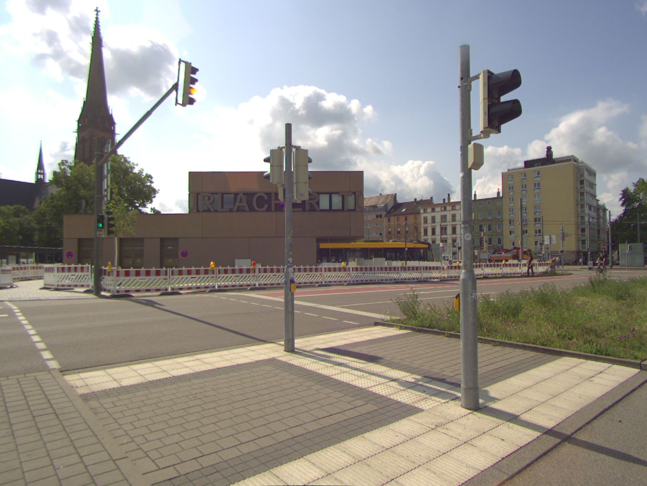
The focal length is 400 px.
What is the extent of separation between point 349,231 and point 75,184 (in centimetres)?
6713

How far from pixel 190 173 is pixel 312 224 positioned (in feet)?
31.8

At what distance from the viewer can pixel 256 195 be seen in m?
29.2

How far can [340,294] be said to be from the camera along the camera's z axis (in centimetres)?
1485

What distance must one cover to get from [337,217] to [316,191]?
244 cm

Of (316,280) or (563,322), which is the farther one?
(316,280)

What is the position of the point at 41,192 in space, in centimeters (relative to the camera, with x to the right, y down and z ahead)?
(-5066, -860, 6981)

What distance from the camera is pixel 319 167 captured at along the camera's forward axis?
1153 inches

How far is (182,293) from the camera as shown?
46.5 ft

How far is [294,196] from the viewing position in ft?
21.1

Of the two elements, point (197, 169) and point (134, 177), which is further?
point (134, 177)

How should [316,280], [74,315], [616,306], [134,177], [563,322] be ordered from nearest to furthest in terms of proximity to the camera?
[563,322] < [74,315] < [616,306] < [316,280] < [134,177]

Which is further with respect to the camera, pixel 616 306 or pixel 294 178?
pixel 616 306

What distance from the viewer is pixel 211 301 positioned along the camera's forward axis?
11.9 metres

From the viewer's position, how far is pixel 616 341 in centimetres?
665

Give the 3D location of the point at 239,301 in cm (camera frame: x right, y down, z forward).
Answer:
(-256, 172, 1204)

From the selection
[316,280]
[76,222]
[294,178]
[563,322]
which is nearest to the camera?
[294,178]

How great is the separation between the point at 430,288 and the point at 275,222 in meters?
14.3

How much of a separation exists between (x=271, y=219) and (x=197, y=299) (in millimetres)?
17043

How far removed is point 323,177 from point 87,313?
21637 millimetres

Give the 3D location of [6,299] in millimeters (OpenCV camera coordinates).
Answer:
(-10625, 1797, 12959)

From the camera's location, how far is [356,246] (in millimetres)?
42289

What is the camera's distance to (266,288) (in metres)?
16.8
